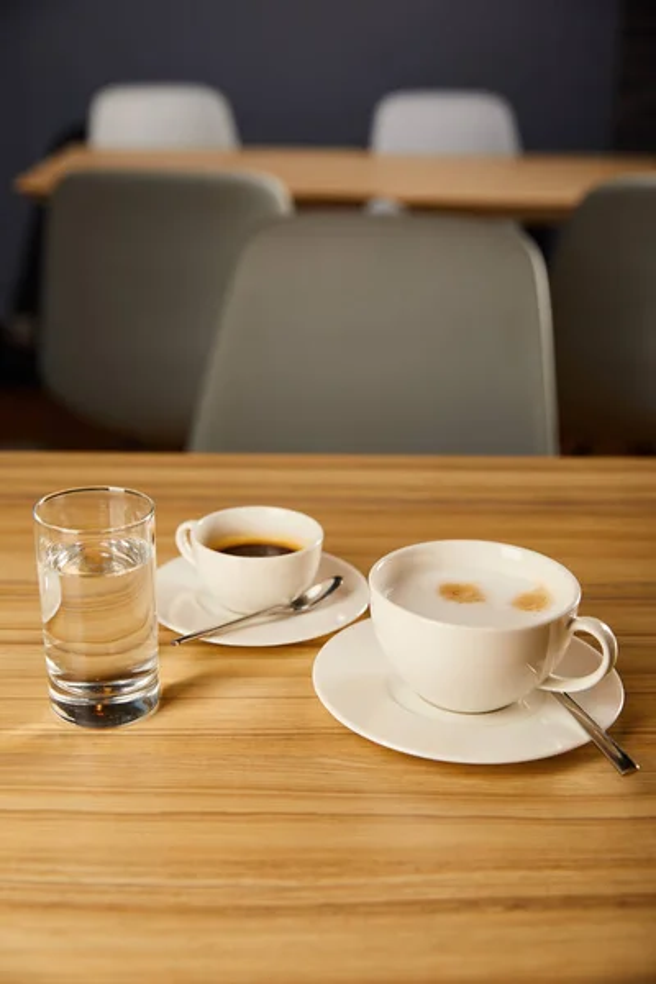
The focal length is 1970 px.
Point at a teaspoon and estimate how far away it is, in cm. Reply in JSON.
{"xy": [287, 609], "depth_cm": 117.7}
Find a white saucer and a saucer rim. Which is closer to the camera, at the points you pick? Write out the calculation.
White saucer: pixel (450, 732), depth: about 104.0 cm
Saucer rim: pixel (277, 622), depth: about 116.7 cm
Compare the depths: 104.0 < 116.7
Answer: white saucer
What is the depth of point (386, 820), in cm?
98.0
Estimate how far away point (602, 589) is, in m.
1.25
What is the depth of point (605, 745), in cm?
103.0
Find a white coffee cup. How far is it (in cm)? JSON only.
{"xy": [481, 625], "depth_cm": 107.5}
